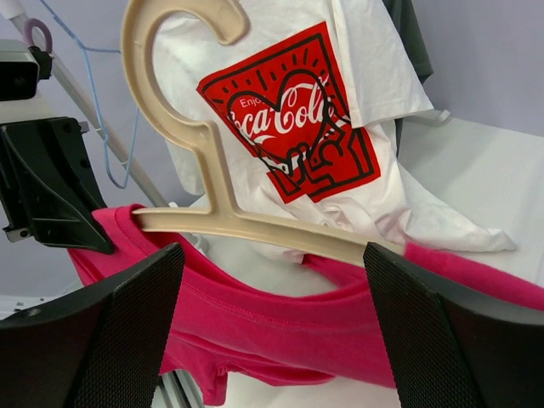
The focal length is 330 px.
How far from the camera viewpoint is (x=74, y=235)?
26.4cm

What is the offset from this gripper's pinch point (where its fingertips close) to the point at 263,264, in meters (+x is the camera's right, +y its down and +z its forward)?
(-0.020, 0.088, 0.479)

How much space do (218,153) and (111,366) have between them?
116 mm

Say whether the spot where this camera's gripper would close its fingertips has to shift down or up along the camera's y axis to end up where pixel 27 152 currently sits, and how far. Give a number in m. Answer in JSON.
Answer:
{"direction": "up", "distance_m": 0.062}

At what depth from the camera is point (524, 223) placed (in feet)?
1.601

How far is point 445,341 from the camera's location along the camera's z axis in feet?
0.260

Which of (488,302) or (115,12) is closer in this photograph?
(488,302)

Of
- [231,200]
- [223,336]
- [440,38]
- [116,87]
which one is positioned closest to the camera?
[231,200]

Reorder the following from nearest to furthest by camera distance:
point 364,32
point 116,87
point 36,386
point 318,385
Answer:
point 36,386 < point 318,385 < point 364,32 < point 116,87

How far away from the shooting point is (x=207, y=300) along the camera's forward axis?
0.714 ft

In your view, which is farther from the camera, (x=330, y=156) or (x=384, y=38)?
(x=330, y=156)

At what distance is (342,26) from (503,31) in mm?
257

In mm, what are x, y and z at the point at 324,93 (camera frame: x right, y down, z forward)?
(82, -192, 559)

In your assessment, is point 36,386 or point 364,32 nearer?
point 36,386

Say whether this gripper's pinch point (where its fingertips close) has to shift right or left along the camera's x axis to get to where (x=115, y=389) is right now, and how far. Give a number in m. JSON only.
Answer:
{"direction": "left", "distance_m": 0.041}

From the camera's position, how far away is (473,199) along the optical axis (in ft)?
1.806

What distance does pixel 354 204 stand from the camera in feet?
1.897

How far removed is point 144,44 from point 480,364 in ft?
0.602

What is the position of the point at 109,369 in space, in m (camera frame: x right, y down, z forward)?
(-0.043, 0.042, 0.086)

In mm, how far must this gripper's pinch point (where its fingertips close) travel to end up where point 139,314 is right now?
62

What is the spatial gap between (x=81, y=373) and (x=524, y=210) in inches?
23.76

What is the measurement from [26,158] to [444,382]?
0.301 metres

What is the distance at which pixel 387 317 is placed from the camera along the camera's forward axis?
122 millimetres

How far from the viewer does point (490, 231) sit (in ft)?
1.625

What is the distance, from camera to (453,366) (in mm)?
76

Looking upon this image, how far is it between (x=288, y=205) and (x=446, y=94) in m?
0.397

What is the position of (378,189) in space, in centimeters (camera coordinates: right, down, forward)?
(17.7, -3.0, 57.0)
